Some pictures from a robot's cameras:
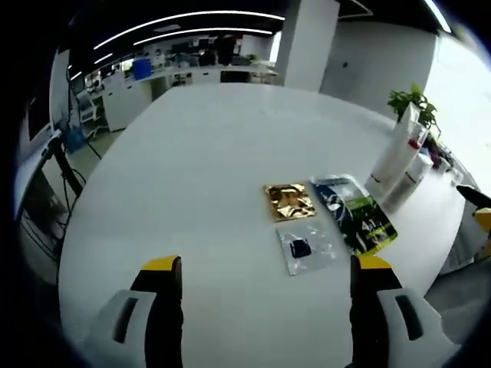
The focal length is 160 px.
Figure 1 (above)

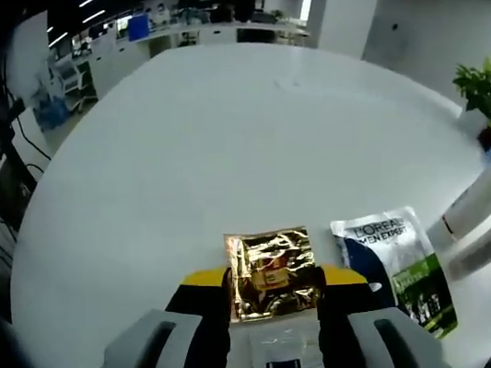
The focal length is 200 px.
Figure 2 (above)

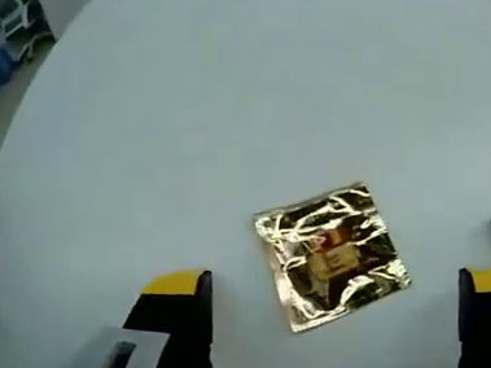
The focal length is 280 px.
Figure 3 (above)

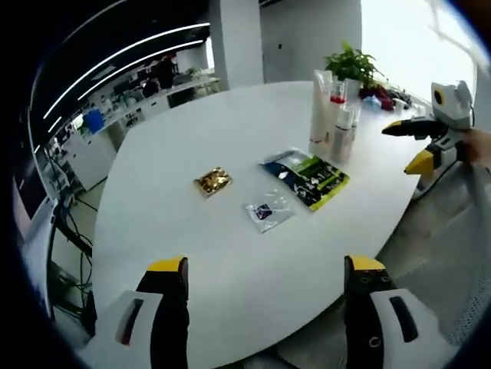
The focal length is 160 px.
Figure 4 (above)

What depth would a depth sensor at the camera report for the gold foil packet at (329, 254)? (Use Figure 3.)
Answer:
0.130 m
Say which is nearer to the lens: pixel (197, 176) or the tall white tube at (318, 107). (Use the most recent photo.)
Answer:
the tall white tube at (318, 107)
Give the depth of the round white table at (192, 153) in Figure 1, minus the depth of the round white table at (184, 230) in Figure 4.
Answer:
0.043 m
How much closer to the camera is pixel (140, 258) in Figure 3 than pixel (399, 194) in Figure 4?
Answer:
0.102 m
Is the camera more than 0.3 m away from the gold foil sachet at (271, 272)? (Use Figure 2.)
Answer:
no
